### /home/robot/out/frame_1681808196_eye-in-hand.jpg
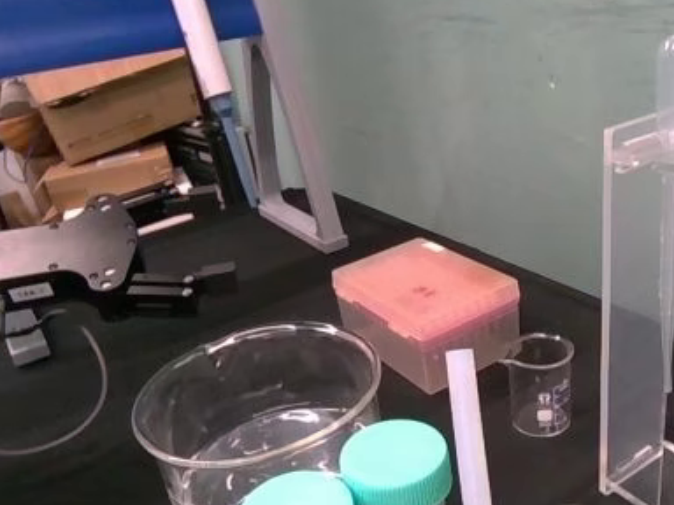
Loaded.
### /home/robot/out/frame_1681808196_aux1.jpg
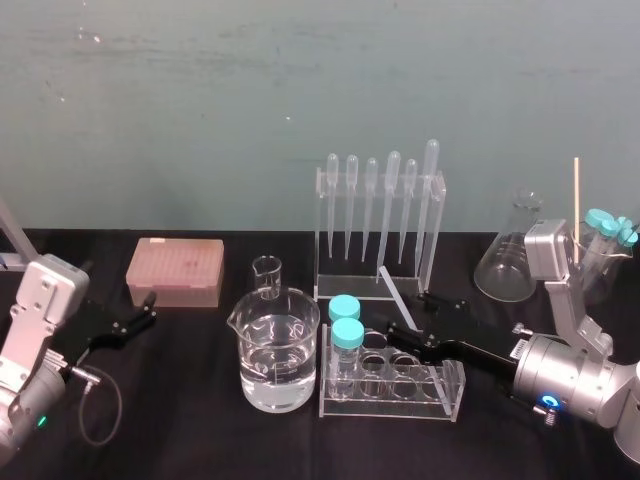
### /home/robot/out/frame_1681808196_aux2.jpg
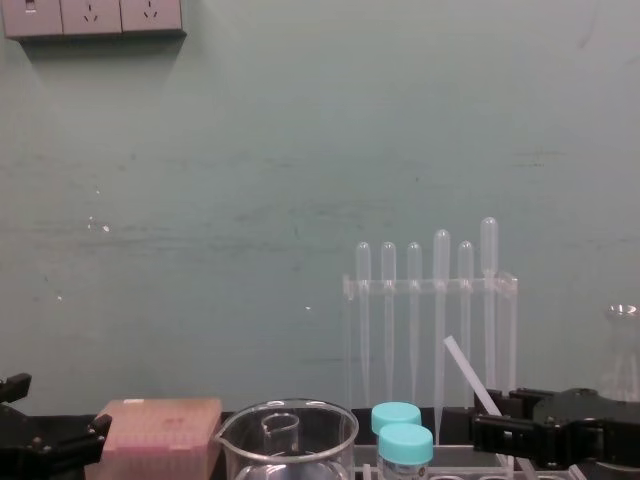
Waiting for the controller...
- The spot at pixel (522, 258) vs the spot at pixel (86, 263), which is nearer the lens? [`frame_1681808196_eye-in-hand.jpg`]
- The spot at pixel (86, 263)
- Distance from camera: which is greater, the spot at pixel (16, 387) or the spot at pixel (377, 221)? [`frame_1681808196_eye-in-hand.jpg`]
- The spot at pixel (377, 221)
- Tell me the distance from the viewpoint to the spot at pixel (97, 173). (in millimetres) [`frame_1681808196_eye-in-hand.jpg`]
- 1803 millimeters
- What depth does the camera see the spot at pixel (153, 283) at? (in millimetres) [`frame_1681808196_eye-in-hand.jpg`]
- 403 millimeters
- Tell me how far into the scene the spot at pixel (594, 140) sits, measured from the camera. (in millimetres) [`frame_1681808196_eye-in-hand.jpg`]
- 811 millimeters
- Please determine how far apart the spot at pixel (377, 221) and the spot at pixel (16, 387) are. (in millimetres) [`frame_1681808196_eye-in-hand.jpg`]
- 371 millimeters
